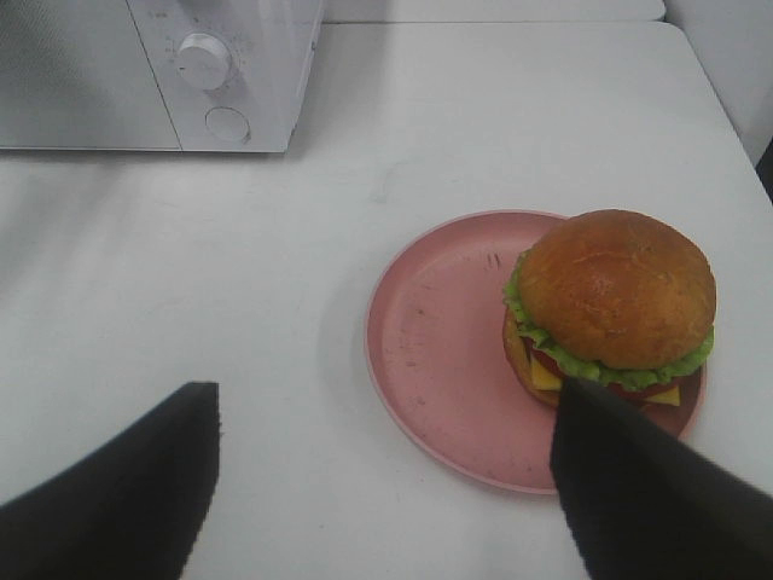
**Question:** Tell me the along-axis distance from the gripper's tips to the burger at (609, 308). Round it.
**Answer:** ~18 cm

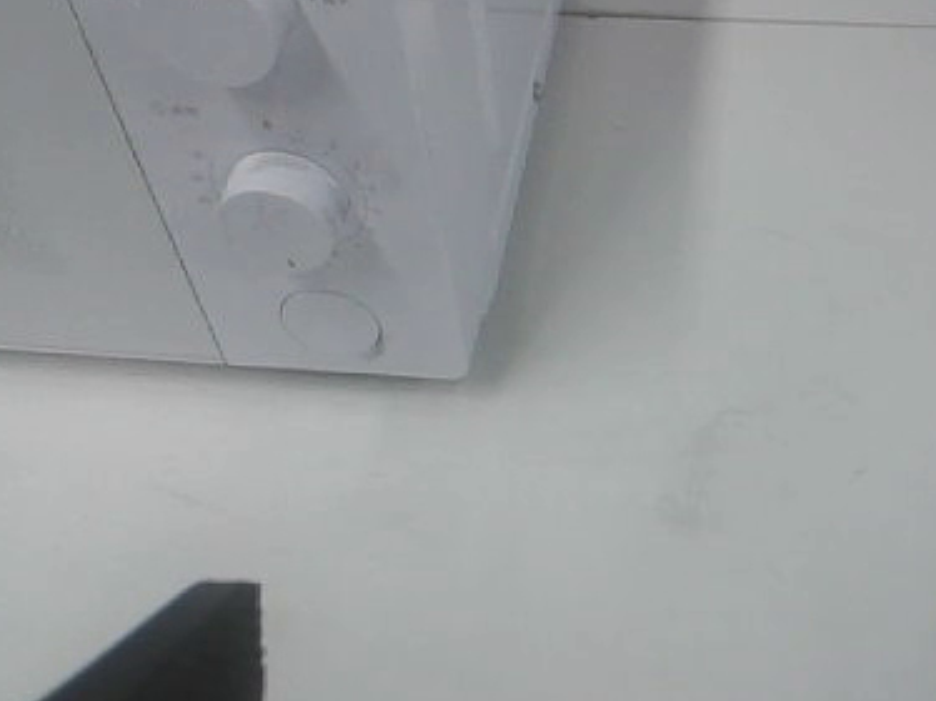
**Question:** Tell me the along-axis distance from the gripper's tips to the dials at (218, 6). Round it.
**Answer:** ~22 cm

